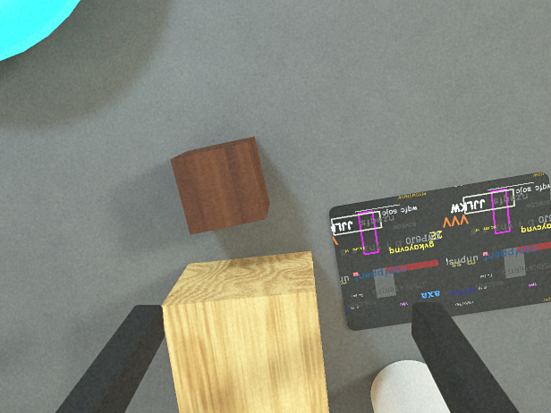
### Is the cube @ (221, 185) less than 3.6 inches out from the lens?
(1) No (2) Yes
1

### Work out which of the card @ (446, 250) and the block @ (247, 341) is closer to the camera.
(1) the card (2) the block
2

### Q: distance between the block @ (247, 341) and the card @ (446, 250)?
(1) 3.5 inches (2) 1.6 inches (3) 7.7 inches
1

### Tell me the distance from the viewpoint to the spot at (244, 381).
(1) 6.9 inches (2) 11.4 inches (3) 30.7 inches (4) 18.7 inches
1

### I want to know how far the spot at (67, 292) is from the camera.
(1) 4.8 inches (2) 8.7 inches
2

